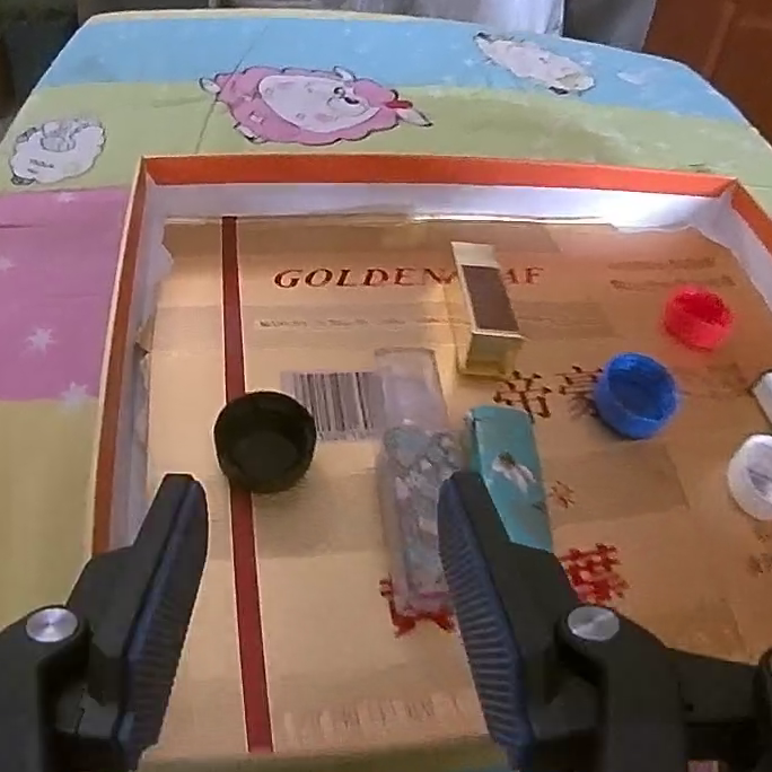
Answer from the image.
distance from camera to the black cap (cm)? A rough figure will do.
21 centimeters
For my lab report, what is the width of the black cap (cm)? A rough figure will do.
3 centimeters
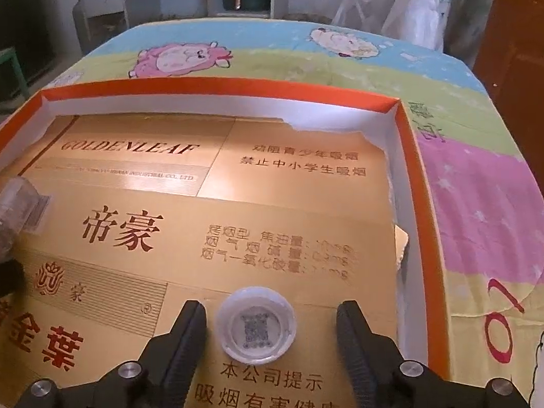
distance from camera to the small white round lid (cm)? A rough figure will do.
12 centimeters
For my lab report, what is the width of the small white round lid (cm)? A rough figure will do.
3 centimeters
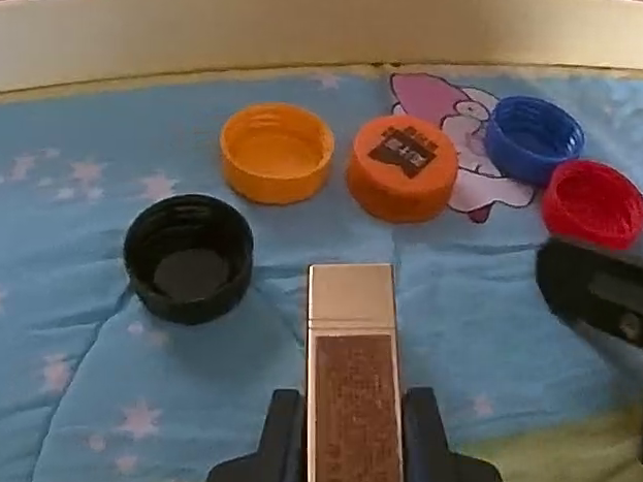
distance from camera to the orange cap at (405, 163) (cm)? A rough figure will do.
17 centimeters
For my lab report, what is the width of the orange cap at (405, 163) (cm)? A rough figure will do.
3 centimeters
